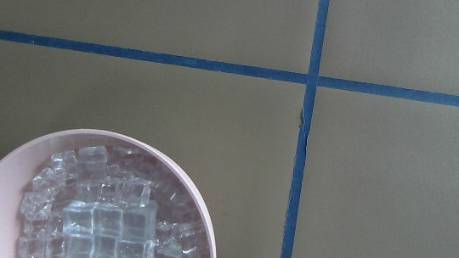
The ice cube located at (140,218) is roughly 2.7 centimetres across.
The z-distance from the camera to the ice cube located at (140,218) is 32.8 centimetres.
